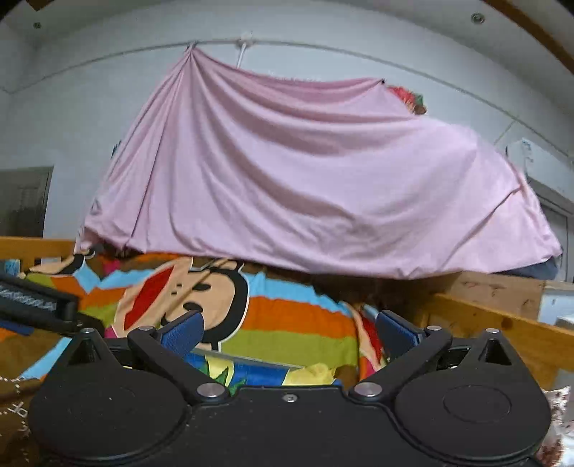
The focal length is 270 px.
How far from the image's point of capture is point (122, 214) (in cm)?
77.5

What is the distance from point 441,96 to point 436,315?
46.24 inches

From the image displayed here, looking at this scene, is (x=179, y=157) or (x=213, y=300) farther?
(x=179, y=157)

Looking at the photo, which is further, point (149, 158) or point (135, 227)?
point (149, 158)

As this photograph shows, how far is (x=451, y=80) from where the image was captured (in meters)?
1.093

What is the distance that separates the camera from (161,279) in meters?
0.584

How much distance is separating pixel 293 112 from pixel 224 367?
29.79 inches

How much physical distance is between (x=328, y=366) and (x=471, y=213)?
53.0cm

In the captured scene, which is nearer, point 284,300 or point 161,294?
point 161,294

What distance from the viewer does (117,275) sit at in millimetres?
613

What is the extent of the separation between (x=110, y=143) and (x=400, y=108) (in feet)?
4.528

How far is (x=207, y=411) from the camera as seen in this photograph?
48 millimetres

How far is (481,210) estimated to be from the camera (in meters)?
0.580

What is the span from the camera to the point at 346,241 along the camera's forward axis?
0.675 m

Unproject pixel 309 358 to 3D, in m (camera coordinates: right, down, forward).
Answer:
(0.037, 0.213, 0.484)

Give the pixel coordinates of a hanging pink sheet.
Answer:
(305, 180)

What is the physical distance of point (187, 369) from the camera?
6.3 cm

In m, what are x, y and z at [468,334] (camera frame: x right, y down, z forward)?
(0.388, 0.190, 0.467)
